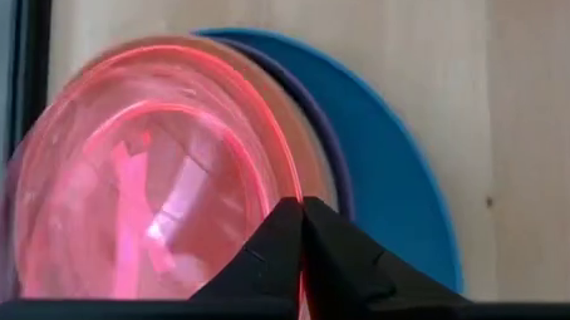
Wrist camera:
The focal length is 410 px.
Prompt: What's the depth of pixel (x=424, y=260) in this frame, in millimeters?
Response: Roughly 180mm.

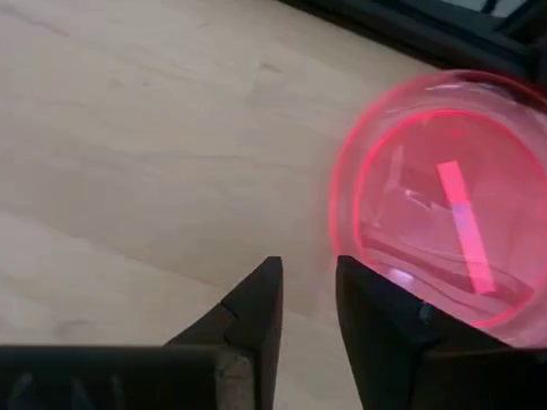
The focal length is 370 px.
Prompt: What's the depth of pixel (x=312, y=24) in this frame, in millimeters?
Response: Roughly 204mm.

